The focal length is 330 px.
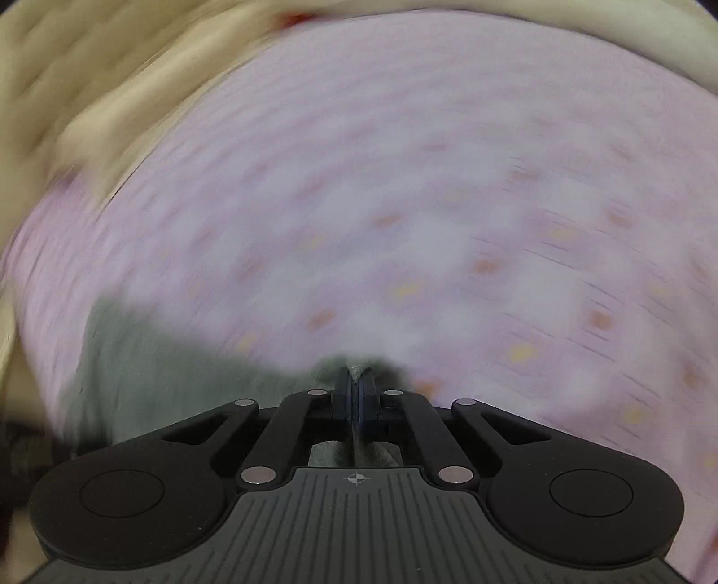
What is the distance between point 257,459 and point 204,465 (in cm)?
1.1

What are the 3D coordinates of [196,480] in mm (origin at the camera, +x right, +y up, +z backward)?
(-31, -33, -53)

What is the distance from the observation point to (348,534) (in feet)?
0.144

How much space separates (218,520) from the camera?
4.4 cm

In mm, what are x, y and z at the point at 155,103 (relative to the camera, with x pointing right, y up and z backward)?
(-327, 336, -399)

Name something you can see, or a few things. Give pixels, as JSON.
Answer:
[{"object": "pants", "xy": [148, 373]}]

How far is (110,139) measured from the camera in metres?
0.358

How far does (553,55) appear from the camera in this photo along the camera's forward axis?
0.237 metres

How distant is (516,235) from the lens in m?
0.173

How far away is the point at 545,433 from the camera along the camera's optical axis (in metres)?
0.069

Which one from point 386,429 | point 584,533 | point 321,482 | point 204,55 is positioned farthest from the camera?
point 204,55

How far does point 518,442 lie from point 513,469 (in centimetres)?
1.9

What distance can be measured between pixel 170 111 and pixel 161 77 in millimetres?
73

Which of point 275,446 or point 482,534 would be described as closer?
point 482,534

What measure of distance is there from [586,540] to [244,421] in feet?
0.265

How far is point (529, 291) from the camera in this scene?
15.9 centimetres

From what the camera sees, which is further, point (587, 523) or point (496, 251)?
point (496, 251)

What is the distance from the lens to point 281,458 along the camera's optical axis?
0.063 metres
